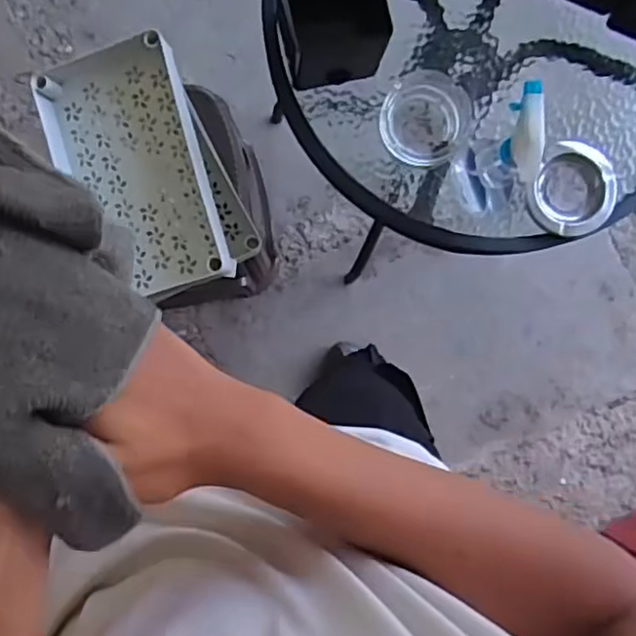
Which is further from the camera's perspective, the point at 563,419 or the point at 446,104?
the point at 563,419

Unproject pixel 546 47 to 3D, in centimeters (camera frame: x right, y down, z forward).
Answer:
(30.3, -35.8, 85.3)

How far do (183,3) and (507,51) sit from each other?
3.223 feet

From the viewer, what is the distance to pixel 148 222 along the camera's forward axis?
0.94 m

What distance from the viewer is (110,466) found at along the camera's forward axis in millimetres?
276

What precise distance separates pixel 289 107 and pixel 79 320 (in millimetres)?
615

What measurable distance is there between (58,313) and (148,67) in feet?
2.47

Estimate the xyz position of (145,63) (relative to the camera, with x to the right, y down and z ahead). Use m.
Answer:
(-0.248, -0.366, 0.927)

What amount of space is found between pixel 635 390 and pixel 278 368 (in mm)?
891

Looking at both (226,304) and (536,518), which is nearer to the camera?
(536,518)

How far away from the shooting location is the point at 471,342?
5.156 feet

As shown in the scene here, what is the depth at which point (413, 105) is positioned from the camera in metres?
0.80

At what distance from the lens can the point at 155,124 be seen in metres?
0.93

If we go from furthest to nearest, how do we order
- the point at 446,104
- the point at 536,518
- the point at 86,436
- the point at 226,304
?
the point at 226,304 → the point at 446,104 → the point at 536,518 → the point at 86,436

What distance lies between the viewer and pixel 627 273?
5.262 feet

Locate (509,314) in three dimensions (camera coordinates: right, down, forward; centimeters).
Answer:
(46.5, -0.8, 155.8)

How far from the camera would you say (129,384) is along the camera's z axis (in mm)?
292

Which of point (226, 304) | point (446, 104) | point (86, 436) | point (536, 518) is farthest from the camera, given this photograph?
point (226, 304)

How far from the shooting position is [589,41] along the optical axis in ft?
2.80

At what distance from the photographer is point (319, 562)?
348 millimetres

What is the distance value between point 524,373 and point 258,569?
1.32m

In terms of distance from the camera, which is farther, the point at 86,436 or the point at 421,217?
the point at 421,217

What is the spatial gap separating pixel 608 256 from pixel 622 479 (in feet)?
1.82
